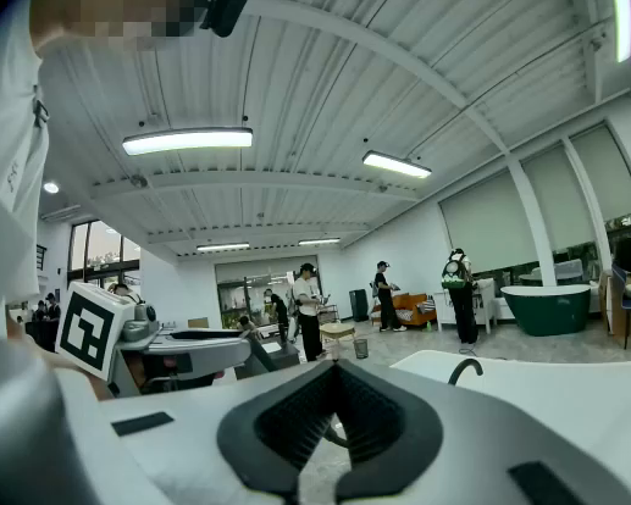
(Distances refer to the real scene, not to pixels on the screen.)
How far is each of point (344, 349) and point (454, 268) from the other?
7.221ft

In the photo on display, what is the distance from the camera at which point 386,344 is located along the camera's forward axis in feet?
9.006

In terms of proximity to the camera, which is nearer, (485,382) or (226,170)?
(485,382)

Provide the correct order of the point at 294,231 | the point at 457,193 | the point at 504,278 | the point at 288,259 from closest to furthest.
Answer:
the point at 504,278, the point at 457,193, the point at 294,231, the point at 288,259

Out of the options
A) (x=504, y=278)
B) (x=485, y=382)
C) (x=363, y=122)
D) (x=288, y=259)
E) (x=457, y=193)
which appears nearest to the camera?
(x=485, y=382)

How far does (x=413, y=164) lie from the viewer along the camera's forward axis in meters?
2.019

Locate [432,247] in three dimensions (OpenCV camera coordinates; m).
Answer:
(2.337, -0.136, 3.264)

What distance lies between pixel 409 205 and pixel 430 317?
2.300 metres

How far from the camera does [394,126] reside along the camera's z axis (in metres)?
1.738

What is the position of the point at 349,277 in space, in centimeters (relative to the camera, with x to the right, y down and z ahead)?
(101.6, 74.9, 541.4)

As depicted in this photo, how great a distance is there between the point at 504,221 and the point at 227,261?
18.975 ft

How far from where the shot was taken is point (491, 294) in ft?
6.789

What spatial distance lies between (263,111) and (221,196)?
1.534m

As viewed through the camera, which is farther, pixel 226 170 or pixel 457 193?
pixel 457 193

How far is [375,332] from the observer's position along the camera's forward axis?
11.723ft

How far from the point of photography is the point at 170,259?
4004mm

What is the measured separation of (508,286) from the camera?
1.996 m

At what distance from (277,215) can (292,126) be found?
6.535 ft

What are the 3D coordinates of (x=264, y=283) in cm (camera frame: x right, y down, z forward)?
(-130.0, 77.2, 459.6)

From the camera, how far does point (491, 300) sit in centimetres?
203.8

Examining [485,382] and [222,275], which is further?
[222,275]

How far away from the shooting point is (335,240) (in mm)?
4534

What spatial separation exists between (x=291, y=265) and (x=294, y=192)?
2.353m
